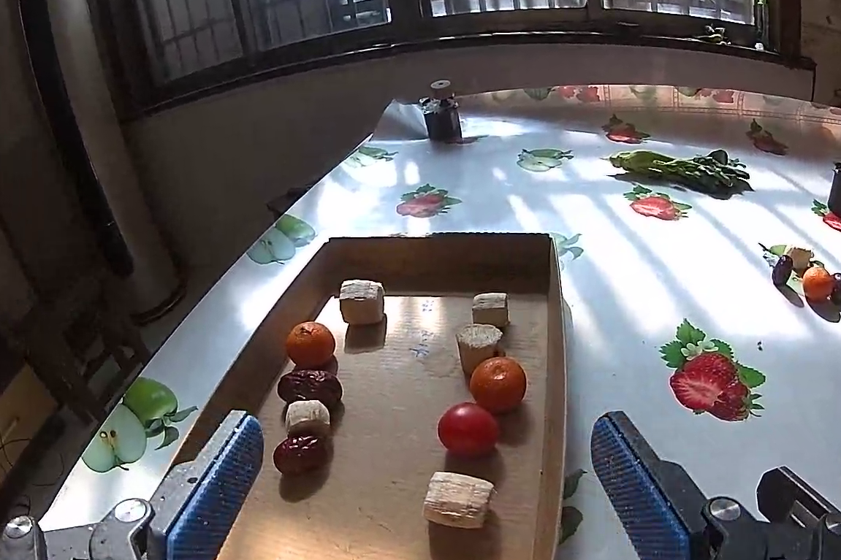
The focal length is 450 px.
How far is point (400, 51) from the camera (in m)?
1.27
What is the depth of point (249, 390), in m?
0.29
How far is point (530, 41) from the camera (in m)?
1.17
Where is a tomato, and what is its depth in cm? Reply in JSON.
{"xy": [468, 430], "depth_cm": 22.8}
